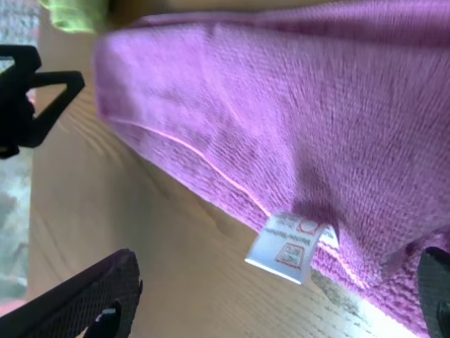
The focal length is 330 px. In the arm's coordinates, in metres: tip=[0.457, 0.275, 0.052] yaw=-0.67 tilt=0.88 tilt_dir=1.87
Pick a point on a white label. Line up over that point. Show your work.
White label: at (282, 251)
Going straight down, the gripper lands at: (287, 269)
Offset right in the image ≈ -0.005 m
Offset up in the image ≈ 0.004 m
Image right, in the arm's axes = (cos(yaw), sin(yaw)) = (cos(-0.67), sin(-0.67)) = (0.784, -0.621)
Image up, in the arm's axes = (-sin(yaw), cos(yaw)) = (0.621, 0.784)
Move = offset right × image right + offset up × image up = -0.005 × (0.784, -0.621) + 0.004 × (0.621, 0.784) = (-0.001, 0.006) m
New position = tip + move = (0.457, 0.275) + (-0.001, 0.006) = (0.456, 0.281) m
Distance to move = √((-0.001)² + 0.006²) = 0.006 m
Already lined up (within 0.02 m)? 0.006 < 0.02, so yes
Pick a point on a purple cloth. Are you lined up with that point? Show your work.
Purple cloth: at (365, 114)
Going straight down, the gripper lands at: (287, 269)
Offset right in the image ≈ 0.008 m
Offset up in the image ≈ 0.050 m
Image right, in the arm's axes = (cos(yaw), sin(yaw)) = (cos(-0.67), sin(-0.67)) = (0.784, -0.621)
Image up, in the arm's axes = (-sin(yaw), cos(yaw)) = (0.621, 0.784)
Move = offset right × image right + offset up × image up = 0.008 × (0.784, -0.621) + 0.050 × (0.621, 0.784) = (0.037, 0.034) m
New position = tip + move = (0.457, 0.275) + (0.037, 0.034) = (0.494, 0.309) m
Distance to move = √(0.037² + 0.034²) = 0.050 m
Lined up (within 0.02 m)? 0.050 ≥ 0.02, so no
